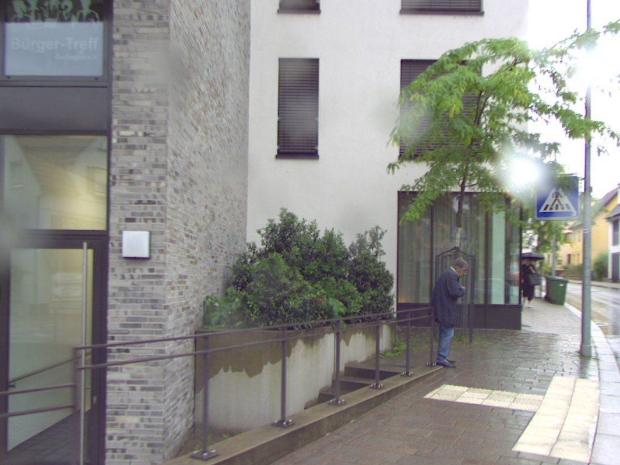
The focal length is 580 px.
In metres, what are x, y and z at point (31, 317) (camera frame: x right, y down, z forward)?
(-3.45, 1.01, 7.02)

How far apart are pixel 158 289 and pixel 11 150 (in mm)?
2430

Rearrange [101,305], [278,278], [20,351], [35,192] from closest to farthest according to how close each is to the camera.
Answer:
[101,305]
[20,351]
[35,192]
[278,278]

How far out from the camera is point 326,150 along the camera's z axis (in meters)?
14.3

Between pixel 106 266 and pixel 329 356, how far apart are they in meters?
3.61

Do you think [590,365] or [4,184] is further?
[590,365]

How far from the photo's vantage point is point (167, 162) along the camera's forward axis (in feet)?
20.1

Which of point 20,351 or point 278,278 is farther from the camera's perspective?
point 278,278

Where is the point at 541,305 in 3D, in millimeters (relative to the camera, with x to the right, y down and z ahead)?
(8381, 2548, 21049)

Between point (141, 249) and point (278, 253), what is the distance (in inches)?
136

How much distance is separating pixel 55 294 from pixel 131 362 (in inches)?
97.0

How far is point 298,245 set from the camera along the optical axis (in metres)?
10.6

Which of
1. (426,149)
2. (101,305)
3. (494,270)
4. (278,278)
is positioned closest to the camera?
(101,305)

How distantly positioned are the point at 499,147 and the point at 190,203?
6006mm

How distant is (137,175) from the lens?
19.9 feet

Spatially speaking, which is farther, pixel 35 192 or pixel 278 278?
pixel 278 278

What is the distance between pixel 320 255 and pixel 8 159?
17.5 feet

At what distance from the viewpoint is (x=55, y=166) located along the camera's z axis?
7825 millimetres

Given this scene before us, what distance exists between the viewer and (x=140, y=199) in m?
6.10

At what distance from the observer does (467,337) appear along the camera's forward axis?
454 inches

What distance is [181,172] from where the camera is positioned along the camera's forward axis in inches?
264

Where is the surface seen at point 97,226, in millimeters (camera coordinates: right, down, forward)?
(-2292, -56, 6195)

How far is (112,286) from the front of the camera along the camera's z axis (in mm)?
5993
